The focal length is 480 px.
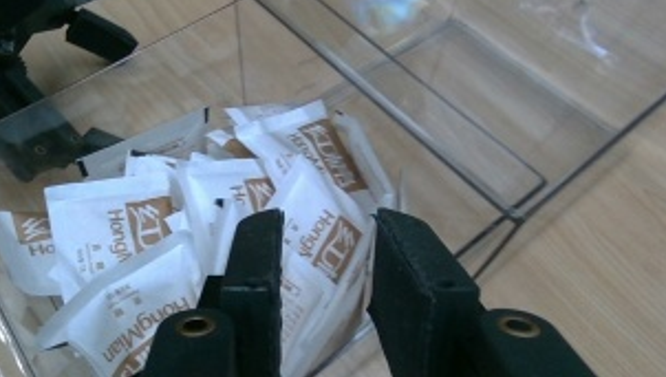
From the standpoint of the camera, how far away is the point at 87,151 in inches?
8.67

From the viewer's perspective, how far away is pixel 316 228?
20.4cm

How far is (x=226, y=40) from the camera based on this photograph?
270 millimetres

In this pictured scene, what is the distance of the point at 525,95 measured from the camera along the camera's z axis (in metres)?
0.34

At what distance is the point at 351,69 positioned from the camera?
180mm

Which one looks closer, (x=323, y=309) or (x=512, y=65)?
(x=323, y=309)

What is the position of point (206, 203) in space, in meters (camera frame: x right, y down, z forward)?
(-0.053, 0.006, 0.195)

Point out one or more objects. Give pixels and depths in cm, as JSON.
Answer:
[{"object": "box", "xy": [439, 76], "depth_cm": 34.3}, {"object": "sachets", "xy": [117, 241], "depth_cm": 18.3}]

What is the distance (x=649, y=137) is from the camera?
328 millimetres

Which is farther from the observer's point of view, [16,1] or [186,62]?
[186,62]

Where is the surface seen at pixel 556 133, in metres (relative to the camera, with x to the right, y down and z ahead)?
(0.142, -0.035, 0.323)

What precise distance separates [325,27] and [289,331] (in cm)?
12.1

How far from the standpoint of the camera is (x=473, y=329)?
74mm

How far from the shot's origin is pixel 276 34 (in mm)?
219

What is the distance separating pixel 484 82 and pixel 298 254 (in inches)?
8.36

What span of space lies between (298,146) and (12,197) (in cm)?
12.7

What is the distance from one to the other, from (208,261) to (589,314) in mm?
200

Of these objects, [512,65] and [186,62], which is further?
[512,65]
